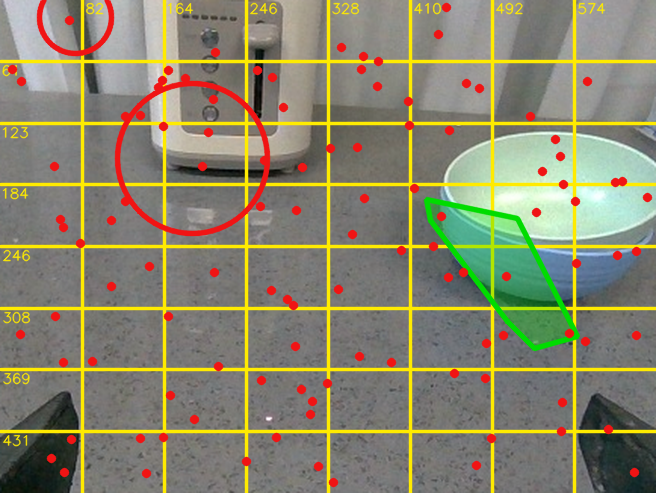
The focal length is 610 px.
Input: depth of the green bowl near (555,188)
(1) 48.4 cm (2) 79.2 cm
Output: 1
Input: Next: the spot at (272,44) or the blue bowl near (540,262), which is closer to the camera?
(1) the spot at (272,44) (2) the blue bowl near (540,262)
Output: 2
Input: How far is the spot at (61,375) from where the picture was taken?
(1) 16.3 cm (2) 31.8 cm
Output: 2
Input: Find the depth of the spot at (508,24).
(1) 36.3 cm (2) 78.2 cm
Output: 2
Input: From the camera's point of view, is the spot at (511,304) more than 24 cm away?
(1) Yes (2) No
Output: 1
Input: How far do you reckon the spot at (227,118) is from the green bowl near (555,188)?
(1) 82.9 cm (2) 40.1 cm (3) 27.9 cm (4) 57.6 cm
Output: 3
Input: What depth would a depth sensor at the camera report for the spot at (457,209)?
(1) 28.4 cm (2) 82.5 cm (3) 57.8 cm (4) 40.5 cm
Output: 4
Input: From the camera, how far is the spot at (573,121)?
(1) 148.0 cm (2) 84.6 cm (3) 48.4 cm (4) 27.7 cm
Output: 2
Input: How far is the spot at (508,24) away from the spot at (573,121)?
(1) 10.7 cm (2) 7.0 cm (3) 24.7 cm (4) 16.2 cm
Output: 4
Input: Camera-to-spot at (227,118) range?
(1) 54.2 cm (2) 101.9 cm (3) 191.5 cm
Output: 1
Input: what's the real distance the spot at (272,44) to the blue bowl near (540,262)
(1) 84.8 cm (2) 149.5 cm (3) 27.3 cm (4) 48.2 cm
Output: 3
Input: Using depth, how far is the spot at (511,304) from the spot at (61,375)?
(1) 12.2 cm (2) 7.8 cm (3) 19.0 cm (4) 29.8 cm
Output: 4
